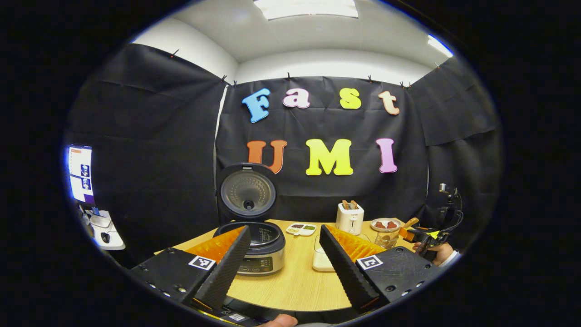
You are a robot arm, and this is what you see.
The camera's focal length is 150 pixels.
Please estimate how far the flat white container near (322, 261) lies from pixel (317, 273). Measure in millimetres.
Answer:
My estimate is 52 mm.
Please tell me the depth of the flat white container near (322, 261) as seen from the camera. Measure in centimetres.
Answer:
Looks like 34.8 cm.
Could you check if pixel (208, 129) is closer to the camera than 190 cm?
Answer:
Yes.
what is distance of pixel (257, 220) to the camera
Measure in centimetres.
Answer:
48.5 cm, roughly.
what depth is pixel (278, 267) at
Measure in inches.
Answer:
I'd estimate 12.0 in.
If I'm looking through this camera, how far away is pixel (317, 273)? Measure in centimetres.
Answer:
It's 32.1 cm away.
